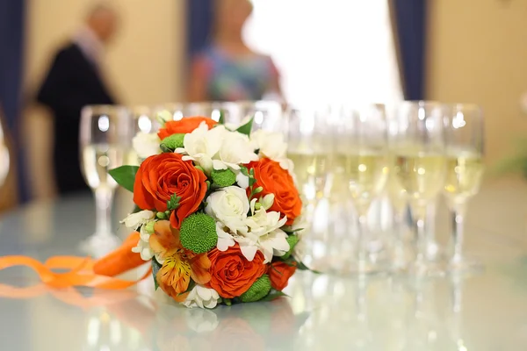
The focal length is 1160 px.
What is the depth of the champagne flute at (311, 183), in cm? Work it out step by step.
Endpoints: (310, 105), (310, 267)
Real size ~ 17.4 cm
Size in pixels = 267 - 105 = 162 px
Depth = focal length * real size / size in pixels = 1160 * 17.4 / 162 = 124.6 cm
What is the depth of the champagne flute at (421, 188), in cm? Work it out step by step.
Endpoints: (418, 100), (418, 275)
Real size ~ 18.4 cm
Size in pixels = 275 - 100 = 175 px
Depth = focal length * real size / size in pixels = 1160 * 18.4 / 175 = 122.0 cm
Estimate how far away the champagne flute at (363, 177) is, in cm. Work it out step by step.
Endpoints: (359, 103), (359, 272)
Real size ~ 18.0 cm
Size in pixels = 272 - 103 = 169 px
Depth = focal length * real size / size in pixels = 1160 * 18.0 / 169 = 123.6 cm
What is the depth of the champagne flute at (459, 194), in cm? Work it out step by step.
Endpoints: (463, 104), (463, 266)
Real size ~ 17.3 cm
Size in pixels = 266 - 104 = 162 px
Depth = focal length * real size / size in pixels = 1160 * 17.3 / 162 = 123.9 cm
